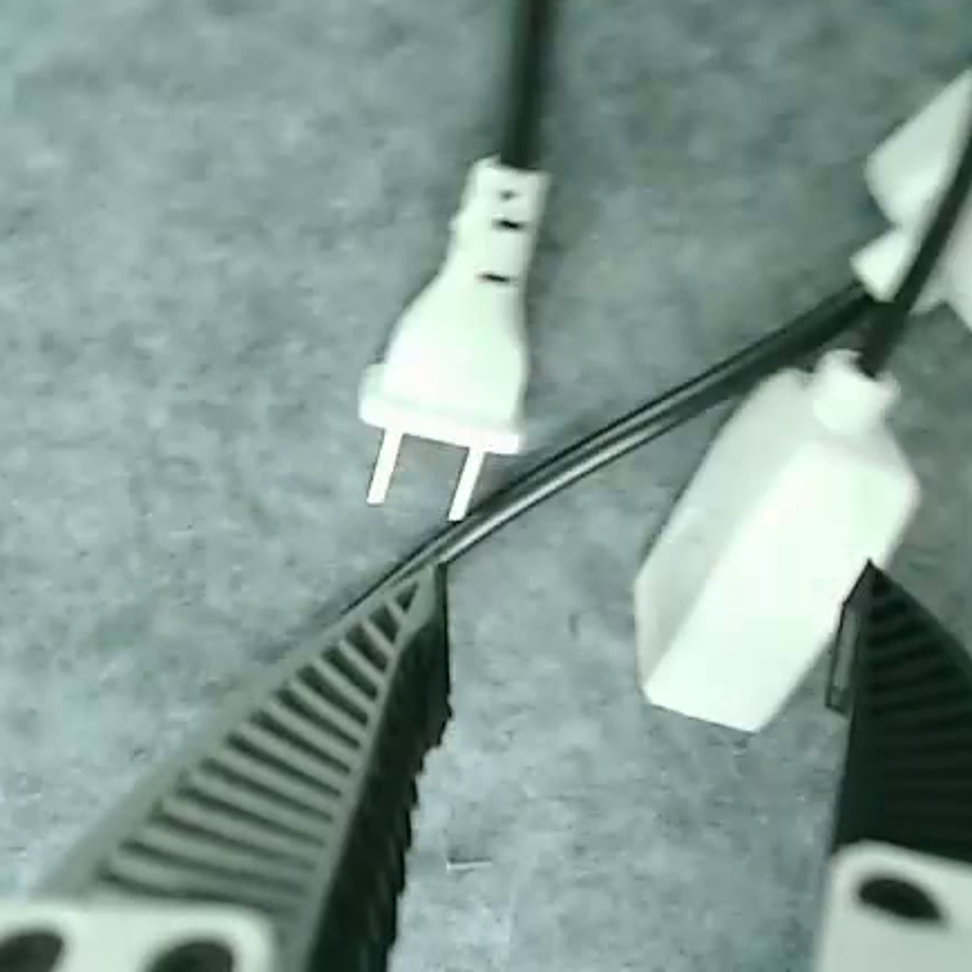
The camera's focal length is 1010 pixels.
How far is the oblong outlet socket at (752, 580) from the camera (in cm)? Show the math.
Actual size ≈ 5.8 cm
Edge pixels: (672, 709), (876, 381)
Size in pixels = √((876 - 672)² + (709 - 381)²) = 386 px
Depth = focal length × actual size / size in pixels = 1010 × 5.8 / 386 = 15.2 cm
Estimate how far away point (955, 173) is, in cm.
12.8
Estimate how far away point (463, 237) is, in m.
0.137
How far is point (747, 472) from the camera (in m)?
0.147
